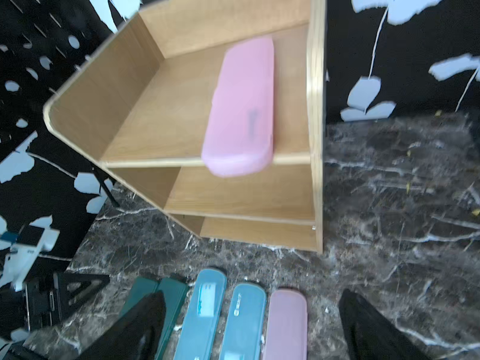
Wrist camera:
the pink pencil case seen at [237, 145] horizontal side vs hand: left
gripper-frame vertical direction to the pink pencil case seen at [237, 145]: up
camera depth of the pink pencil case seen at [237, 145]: 19 centimetres
